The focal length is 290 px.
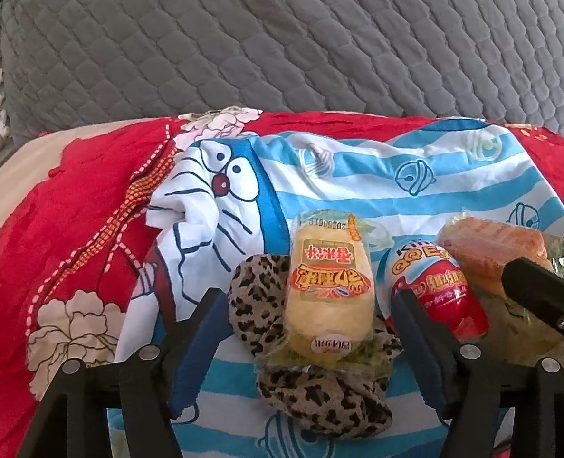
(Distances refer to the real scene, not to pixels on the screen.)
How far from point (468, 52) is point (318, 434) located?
0.553 metres

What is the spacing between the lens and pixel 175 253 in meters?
0.146

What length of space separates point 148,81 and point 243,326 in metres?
0.413

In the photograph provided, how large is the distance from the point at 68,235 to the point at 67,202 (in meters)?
0.051

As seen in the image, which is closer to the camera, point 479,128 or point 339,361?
point 339,361

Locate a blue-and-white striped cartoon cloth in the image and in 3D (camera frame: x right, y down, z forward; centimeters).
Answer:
(365, 180), at (6.7, -3.9, 22.9)

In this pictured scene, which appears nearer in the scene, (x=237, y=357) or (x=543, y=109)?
(x=237, y=357)

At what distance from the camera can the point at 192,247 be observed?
15.8cm

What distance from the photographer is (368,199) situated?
23.1 cm

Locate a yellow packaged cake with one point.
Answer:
[329,296]

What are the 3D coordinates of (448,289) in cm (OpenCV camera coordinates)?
(7.9, 3.0, 12.3)

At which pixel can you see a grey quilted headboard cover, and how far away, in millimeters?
[294, 9], 334 millimeters

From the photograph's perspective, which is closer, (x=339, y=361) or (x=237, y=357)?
(x=339, y=361)

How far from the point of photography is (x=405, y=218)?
0.713 ft

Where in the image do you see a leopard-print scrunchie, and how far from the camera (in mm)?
[317,388], 108 mm

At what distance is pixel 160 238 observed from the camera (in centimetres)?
15.0

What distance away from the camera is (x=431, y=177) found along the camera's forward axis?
0.216 meters

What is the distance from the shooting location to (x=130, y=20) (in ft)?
1.060

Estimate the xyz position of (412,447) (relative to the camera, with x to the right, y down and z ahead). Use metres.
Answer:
(0.058, 0.106, 0.101)

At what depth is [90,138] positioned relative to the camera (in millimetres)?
352

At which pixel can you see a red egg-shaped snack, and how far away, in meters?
(436,294), 0.123 meters

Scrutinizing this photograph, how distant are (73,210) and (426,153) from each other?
1.062 ft
